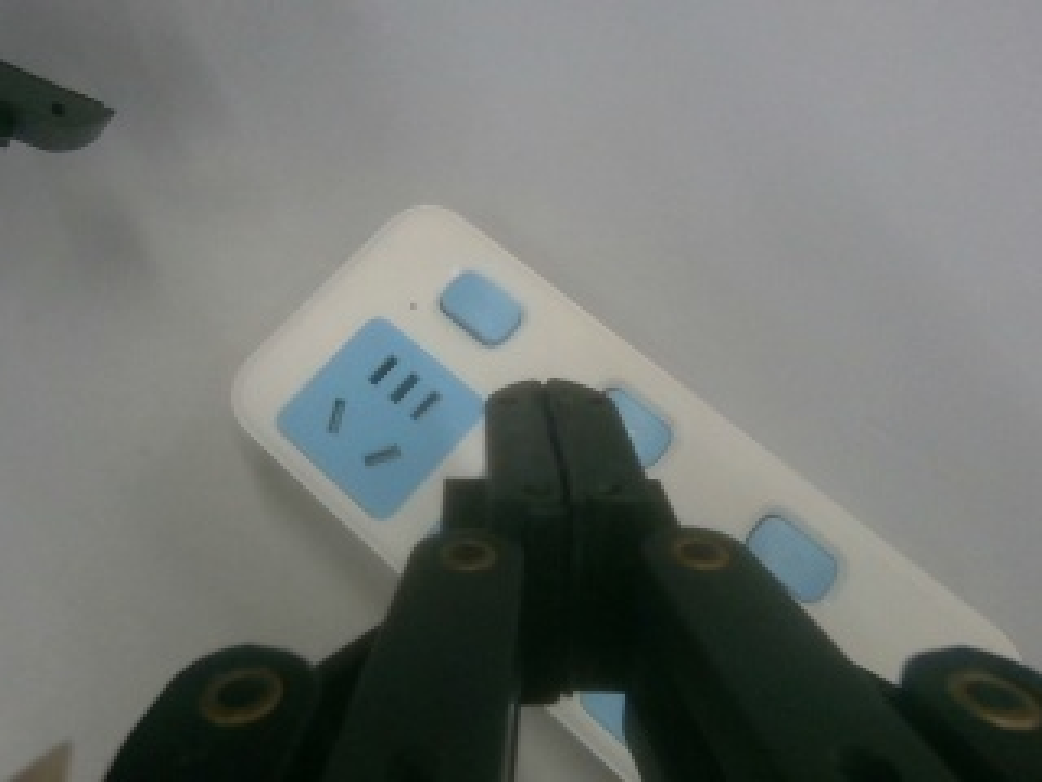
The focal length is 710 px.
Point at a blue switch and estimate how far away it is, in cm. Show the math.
Position in the image: (480, 304)
Opposite edges: (453, 285), (512, 332)
Size in pixels = √((512 − 453)² + (332 − 285)²) = 75 px
Real size ≈ 1.7 cm
Distance from the camera = focal length × real size / size in pixels = 710 × 1.7 / 75 = 16.1 cm
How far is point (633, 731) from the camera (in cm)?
7.7
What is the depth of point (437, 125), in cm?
20.9
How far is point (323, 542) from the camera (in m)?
0.175
